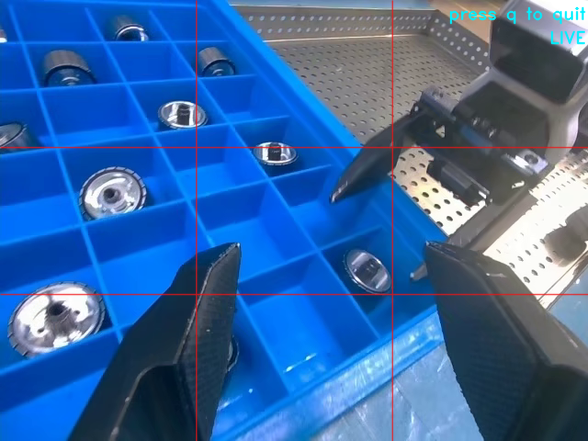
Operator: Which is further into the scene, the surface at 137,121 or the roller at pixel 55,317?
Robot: The surface at 137,121
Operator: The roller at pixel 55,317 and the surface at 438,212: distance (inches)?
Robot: 12.1 inches
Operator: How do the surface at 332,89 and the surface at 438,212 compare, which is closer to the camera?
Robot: The surface at 438,212
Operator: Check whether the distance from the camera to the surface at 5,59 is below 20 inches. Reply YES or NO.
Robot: YES
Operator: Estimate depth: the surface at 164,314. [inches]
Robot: 2.6 inches
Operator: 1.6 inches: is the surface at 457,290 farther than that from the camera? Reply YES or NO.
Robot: YES
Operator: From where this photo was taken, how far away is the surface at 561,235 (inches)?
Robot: 14.7 inches
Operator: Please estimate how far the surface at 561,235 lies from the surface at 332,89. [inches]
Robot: 11.5 inches
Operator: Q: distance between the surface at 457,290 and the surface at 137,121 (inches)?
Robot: 9.0 inches
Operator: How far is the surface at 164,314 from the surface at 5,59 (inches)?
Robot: 10.5 inches
